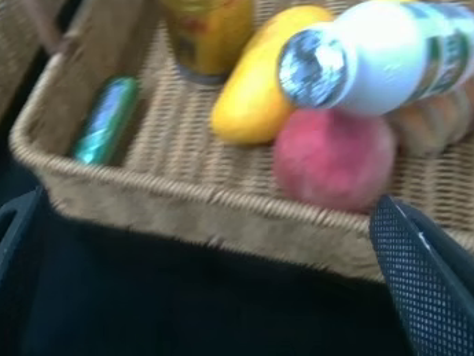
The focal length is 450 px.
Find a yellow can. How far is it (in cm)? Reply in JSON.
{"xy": [205, 2], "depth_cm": 28.0}
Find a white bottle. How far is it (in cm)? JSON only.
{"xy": [370, 61], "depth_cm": 18.6}
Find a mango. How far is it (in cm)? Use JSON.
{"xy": [252, 113], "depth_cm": 28.9}
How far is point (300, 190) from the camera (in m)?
0.256
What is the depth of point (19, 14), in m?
0.374
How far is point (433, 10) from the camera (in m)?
0.213
